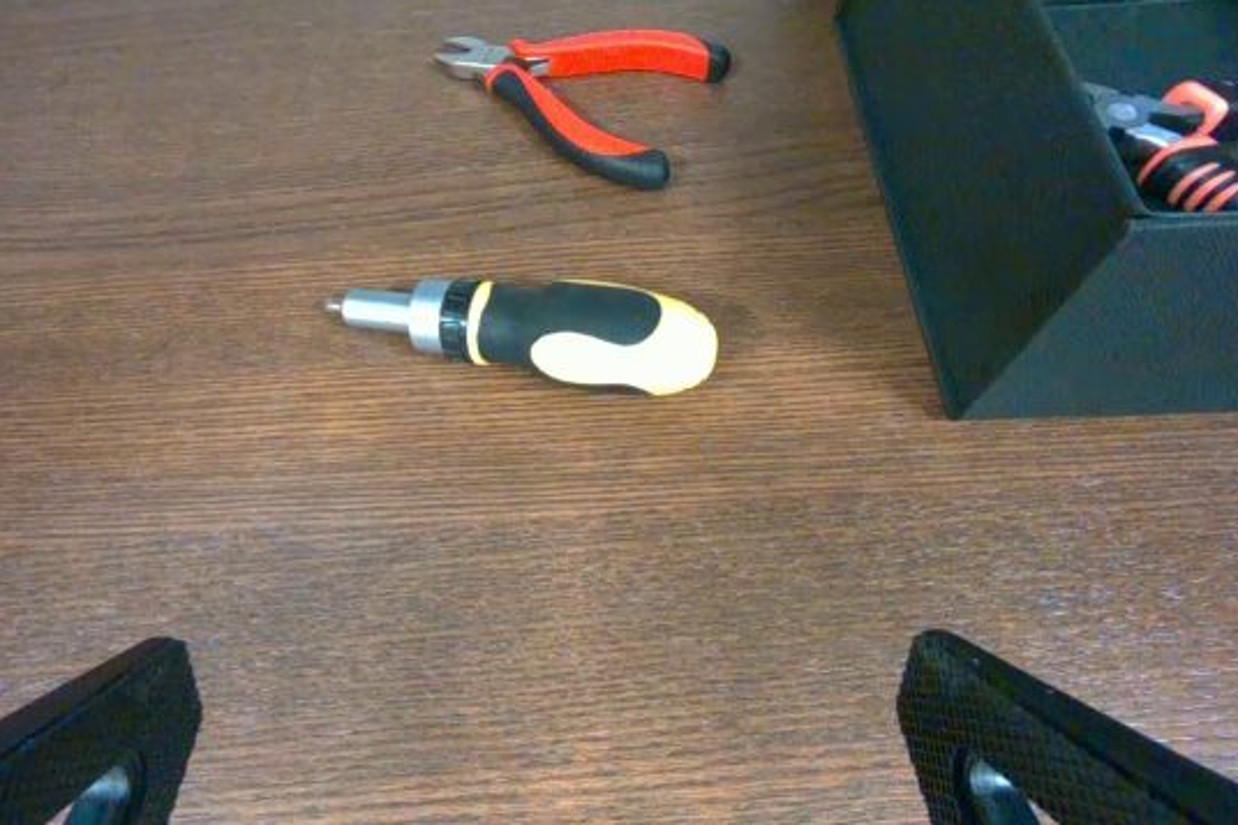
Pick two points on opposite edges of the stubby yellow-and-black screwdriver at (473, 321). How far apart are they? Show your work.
Real span ≈ 11.8 cm
Endpoints: (326, 305), (717, 348)
Apparent span = √((717 − 326)² + (348 − 305)²) = 393 px
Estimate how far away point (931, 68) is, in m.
0.220
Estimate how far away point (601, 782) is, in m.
0.173
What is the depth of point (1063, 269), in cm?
16.3
